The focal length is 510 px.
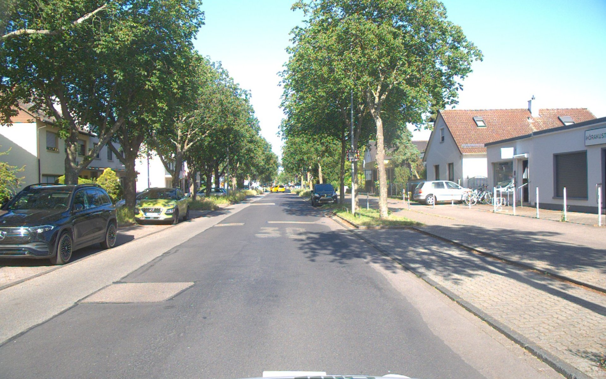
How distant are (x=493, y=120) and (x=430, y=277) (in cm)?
3180

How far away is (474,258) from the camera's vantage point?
34.7 feet

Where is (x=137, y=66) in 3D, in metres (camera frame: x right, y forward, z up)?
(-5.77, 17.27, 3.86)

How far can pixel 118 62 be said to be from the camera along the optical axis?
18067 mm

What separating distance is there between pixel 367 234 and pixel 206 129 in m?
25.2

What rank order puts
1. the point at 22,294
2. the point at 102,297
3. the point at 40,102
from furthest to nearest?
the point at 40,102, the point at 22,294, the point at 102,297

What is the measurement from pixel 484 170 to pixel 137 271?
96.1 ft

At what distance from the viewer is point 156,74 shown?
1788 cm

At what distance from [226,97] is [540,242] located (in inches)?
1061

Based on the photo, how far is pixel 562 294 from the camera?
7.06m

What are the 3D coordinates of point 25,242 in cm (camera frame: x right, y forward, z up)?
(-572, 1031, -108)

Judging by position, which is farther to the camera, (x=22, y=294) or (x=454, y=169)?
(x=454, y=169)

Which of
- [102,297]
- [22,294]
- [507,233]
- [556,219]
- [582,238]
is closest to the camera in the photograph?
[102,297]

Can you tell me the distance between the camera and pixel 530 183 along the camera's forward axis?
25364mm

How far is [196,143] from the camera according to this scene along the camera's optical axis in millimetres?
41449

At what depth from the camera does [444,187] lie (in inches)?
1246

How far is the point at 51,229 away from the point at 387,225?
36.0 ft

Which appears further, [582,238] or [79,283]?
[582,238]

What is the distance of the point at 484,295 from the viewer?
7157mm

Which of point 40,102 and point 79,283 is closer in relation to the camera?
point 79,283

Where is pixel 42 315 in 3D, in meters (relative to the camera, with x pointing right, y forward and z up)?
(-3.30, 6.34, -1.53)

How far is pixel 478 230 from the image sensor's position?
1535 centimetres

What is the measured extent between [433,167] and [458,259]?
31.7 metres
